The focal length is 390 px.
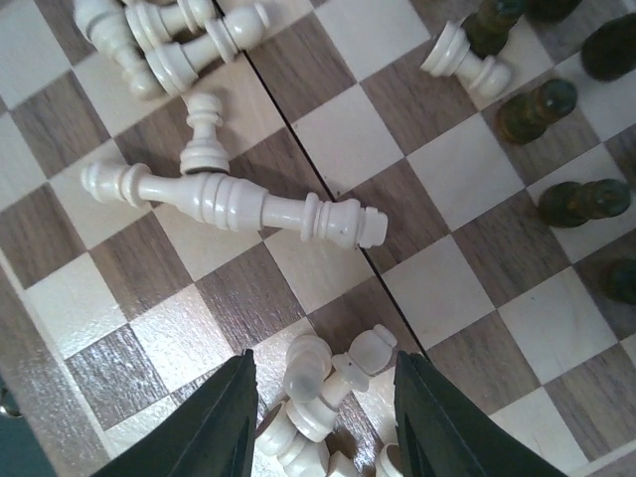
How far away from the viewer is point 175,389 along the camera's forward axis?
142 millimetres

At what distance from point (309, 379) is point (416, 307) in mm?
46

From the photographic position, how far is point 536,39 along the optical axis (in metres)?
0.132

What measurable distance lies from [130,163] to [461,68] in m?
0.119

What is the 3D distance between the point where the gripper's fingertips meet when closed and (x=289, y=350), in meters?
0.043

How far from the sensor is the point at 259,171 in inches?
5.43

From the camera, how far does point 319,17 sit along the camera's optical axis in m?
0.136

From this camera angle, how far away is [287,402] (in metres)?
0.132

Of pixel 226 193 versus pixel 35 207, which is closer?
pixel 226 193

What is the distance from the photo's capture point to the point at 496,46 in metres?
0.124

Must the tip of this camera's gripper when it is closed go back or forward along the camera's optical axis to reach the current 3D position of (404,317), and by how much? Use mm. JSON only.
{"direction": "forward", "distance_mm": 40}

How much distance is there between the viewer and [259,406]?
0.459 ft

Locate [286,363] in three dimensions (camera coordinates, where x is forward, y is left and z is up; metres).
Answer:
(0.137, 0.010, -0.043)

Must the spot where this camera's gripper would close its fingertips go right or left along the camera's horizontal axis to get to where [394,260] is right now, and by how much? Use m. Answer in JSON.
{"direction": "right", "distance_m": 0.025}

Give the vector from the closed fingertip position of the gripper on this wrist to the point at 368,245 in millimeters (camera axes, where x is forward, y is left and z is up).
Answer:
(30, -15, 31)

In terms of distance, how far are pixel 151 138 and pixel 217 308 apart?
6.6 cm

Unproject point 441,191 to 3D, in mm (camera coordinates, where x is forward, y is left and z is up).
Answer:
(134, -44, 17)

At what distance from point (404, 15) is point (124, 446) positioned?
7.35 inches

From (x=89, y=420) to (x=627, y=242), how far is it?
203 millimetres

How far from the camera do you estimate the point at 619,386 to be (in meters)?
0.131

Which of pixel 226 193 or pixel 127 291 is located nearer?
pixel 226 193

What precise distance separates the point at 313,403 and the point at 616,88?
0.478ft

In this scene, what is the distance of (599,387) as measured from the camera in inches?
5.16

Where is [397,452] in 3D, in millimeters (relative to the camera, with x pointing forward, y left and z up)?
(130, -28, -72)
